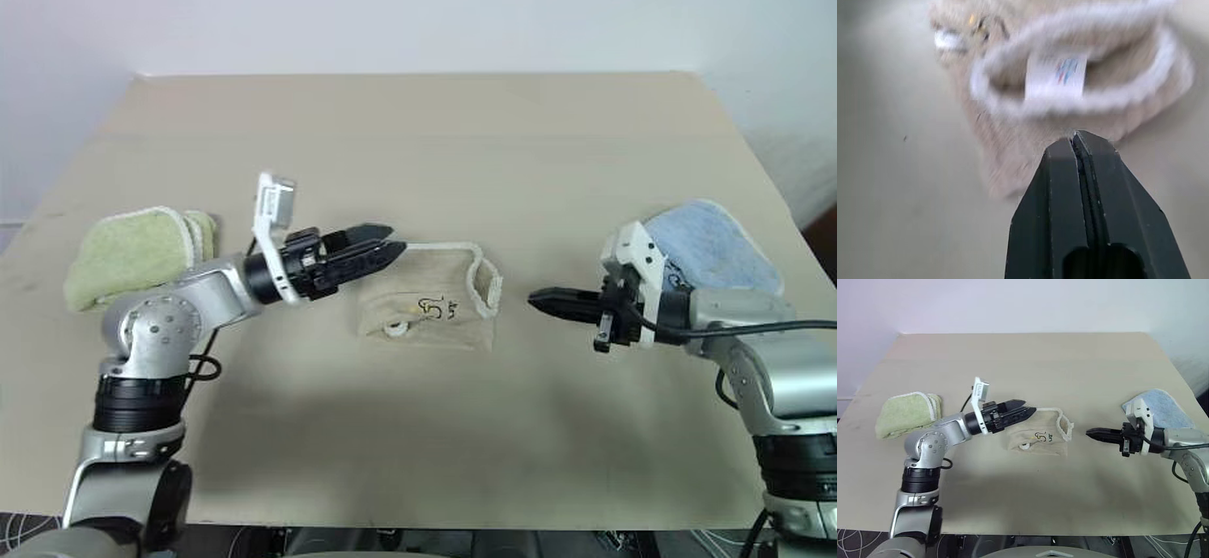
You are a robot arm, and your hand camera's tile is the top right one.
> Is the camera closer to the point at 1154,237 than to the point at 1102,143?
yes
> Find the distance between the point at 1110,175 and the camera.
2.7 inches
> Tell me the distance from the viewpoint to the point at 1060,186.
2.7 inches
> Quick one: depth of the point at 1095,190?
2.7 inches
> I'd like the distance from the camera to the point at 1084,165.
2.9 inches
